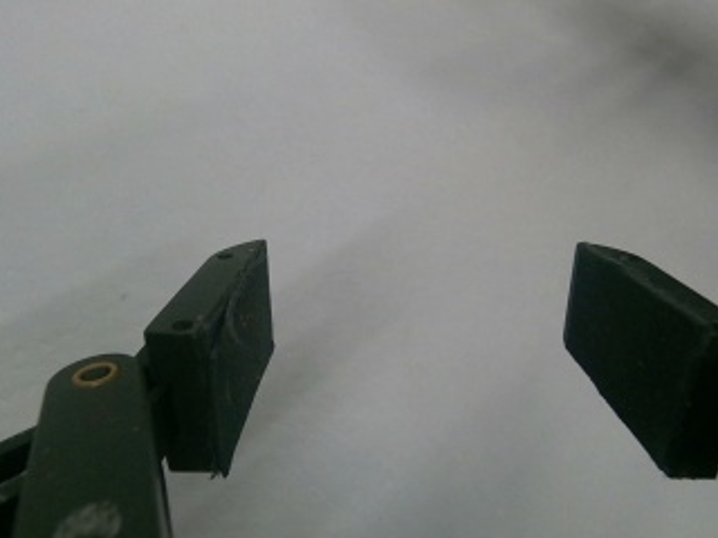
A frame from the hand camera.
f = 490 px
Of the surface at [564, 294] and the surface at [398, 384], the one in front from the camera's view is the surface at [398, 384].
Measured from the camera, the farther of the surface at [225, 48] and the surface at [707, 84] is the surface at [707, 84].
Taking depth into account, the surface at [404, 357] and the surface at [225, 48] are 138 mm apart.
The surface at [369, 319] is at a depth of 156 mm.
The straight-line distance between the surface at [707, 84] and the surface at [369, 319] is 303 mm.
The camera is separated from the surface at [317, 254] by 161 mm.
